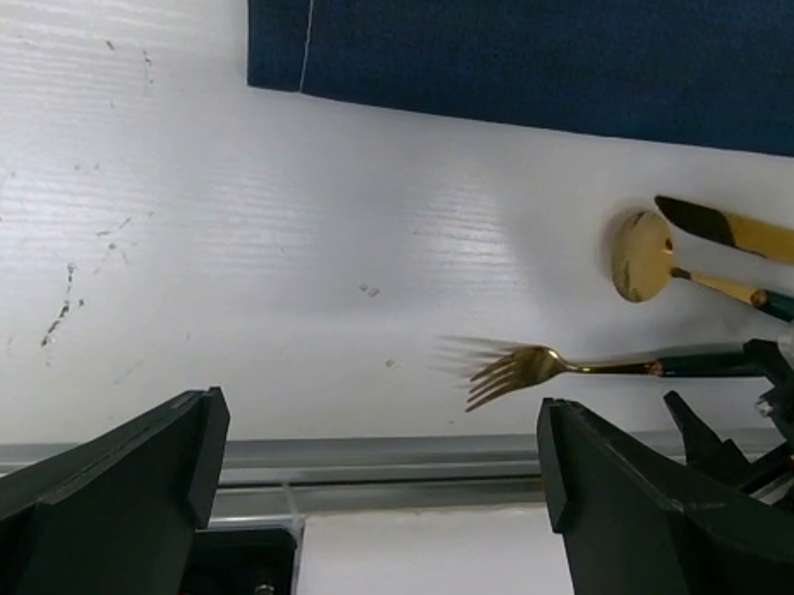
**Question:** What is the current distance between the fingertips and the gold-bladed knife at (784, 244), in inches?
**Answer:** 10.3 inches, roughly.

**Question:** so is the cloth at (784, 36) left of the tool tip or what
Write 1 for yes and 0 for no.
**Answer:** 0

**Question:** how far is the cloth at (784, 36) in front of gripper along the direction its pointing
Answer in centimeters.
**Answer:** 17.6 centimeters ahead.

